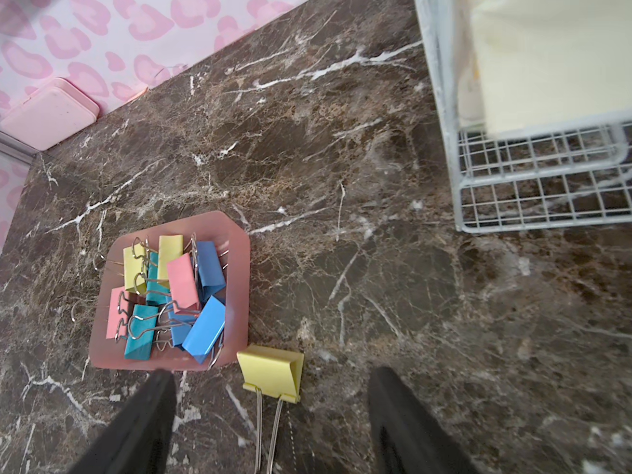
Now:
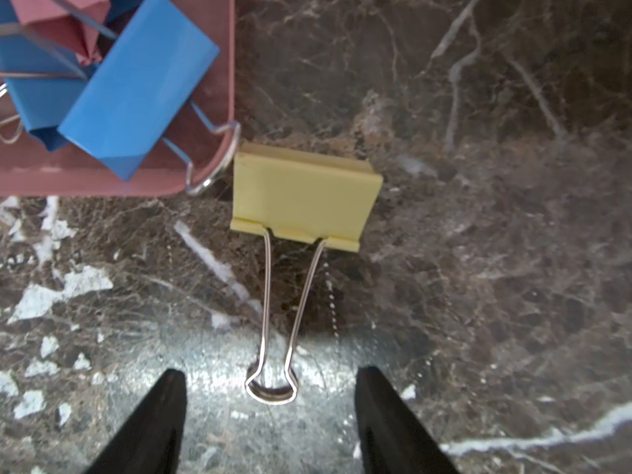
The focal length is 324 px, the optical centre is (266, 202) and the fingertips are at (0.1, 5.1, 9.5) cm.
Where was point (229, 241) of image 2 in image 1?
[246, 396]
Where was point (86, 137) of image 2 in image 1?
[189, 348]
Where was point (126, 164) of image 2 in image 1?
[200, 358]
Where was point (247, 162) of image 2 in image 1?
[241, 356]
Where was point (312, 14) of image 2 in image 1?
[279, 285]
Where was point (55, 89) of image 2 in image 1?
[183, 328]
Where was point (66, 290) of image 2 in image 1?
[184, 418]
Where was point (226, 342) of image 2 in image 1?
[243, 456]
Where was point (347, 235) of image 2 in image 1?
[291, 394]
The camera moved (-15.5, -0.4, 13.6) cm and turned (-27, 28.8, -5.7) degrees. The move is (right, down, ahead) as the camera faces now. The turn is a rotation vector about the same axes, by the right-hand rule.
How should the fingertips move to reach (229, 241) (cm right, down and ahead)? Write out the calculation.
Match in image 1: (246, 396)
Lens distortion: small
Without the rotation = (246, 396) rotated by (27, -28.8, 5.7) degrees = (63, 227)
Disparity in x = 63 − 229 = -166 px
Pixels from centre = 63 − 266 = -203 px
Depth = (focal length × move right − pixels from centre × move ahead) / disparity = (324 × (-15.5) − (-203) × 13.6) / (-166) = (-5022 − (-2760.8)) / (-166) = -2261.2 / (-166) = 13.6 cm
Right of the camera = (x − centre x) × depth / focal length = (229 − 266) × 13.6 / 324 = -1.6 cm
Down from the camera = (y − centre y) × depth / focal length = (241 − 202) × 13.6 / 324 = 1.6 cm
From the fingertips = (right, down, depth) − fingertips = (-1.6, 1.6, 13.6) − (0.1, 5.1, 9.5) = (-1.7, -3.5, 4.1) cm
If I closed now, would that point be between the fingertips? no
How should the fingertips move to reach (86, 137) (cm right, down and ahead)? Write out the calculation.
Match in image 1: (189, 348)
Lens distortion: small, but non-square pixels can throw off triangulation
Estimated depth ≈ 10.3 cm
Right of the camera ≈ -5.7 cm
Down from the camera ≈ -1.9 cm
From the fingertips = (right, down, depth) − fingertips = (-5.7, -1.9, 10.3) − (0.1, 5.1, 9.5) = (-5.8, -7.0, 0.8) cm
If I closed now, would that point be between the fingertips? no
